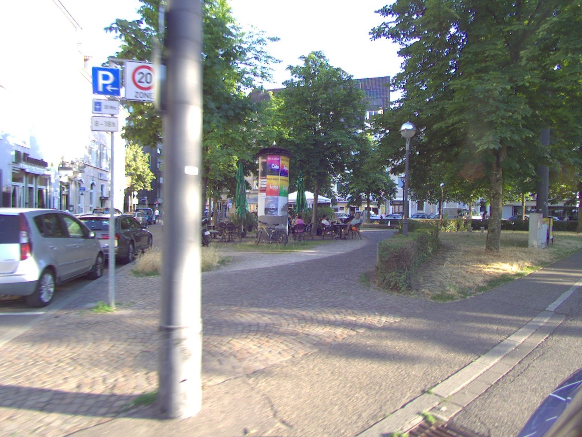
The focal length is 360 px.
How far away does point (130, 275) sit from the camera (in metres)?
7.76

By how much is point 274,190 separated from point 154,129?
6607mm

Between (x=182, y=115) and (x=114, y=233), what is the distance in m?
8.27

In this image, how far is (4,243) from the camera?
200 inches

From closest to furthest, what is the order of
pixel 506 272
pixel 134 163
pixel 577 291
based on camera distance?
1. pixel 577 291
2. pixel 506 272
3. pixel 134 163

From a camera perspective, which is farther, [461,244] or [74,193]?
[74,193]

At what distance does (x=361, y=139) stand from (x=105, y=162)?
95.8ft

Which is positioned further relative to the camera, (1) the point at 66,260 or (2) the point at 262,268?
(2) the point at 262,268

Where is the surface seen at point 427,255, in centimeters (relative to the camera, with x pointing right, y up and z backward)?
(385, -100, -1044)

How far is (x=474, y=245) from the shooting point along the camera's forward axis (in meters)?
14.0

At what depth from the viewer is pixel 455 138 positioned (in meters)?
13.4

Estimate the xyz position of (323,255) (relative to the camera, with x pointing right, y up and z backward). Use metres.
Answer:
(0.99, -1.11, -11.39)

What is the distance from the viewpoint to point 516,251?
12173 mm

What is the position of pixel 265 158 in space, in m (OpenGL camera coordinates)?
(-1.10, 2.49, -15.51)

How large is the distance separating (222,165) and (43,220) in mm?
19797

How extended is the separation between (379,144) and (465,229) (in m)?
13.5

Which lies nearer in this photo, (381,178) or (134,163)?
(381,178)

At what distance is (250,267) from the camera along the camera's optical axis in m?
8.98

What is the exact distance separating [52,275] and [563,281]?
33.2 feet

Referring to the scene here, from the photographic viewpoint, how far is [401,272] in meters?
6.83

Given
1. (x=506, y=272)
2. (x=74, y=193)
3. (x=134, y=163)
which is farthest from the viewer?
(x=134, y=163)

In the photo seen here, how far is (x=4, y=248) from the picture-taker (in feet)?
16.7

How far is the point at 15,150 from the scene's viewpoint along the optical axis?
20913 millimetres
